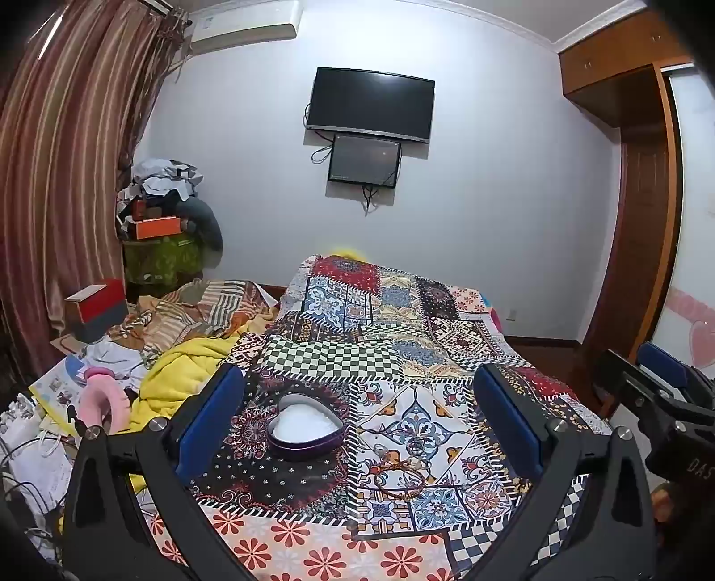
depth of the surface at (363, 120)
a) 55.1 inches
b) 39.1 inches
a
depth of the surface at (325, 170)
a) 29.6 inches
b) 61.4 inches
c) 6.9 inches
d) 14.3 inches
b
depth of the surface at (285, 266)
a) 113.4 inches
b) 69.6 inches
b
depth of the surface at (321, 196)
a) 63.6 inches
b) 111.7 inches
a
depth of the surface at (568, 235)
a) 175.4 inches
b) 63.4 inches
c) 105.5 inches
b
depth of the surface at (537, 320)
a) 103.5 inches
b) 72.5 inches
b
